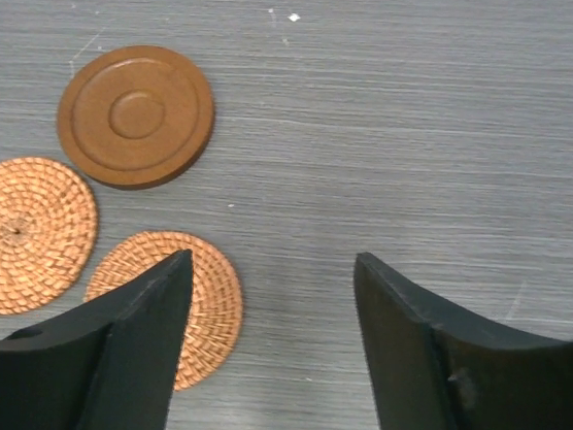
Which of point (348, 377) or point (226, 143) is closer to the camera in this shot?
point (348, 377)

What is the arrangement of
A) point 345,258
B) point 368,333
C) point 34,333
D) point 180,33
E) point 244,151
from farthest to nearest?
point 180,33, point 244,151, point 345,258, point 368,333, point 34,333

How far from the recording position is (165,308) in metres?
0.114

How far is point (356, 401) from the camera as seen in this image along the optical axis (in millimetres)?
236

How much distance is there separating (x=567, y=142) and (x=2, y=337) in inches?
15.63

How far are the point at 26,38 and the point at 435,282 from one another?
35.3 cm

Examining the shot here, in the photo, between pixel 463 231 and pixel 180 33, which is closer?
pixel 463 231

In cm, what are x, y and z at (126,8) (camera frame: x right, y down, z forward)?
(-12.9, -16.6, 31.9)

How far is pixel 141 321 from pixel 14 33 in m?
0.328

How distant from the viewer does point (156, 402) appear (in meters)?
0.106

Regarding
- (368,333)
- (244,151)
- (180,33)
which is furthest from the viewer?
(180,33)

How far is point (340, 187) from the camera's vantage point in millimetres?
275

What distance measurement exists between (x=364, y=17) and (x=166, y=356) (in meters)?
0.298

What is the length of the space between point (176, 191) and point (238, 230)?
0.051 meters

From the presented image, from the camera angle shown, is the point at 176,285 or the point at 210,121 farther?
the point at 210,121

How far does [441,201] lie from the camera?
0.273 metres

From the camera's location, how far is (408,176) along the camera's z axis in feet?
0.913

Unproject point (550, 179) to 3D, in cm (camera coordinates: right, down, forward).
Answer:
(18.1, -2.4, 27.9)

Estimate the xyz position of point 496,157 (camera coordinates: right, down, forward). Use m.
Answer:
(0.146, -0.040, 0.283)

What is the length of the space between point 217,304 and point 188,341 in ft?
0.091

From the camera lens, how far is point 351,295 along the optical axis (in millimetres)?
254

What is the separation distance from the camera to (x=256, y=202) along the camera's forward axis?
0.890ft

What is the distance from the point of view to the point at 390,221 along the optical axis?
0.269 meters
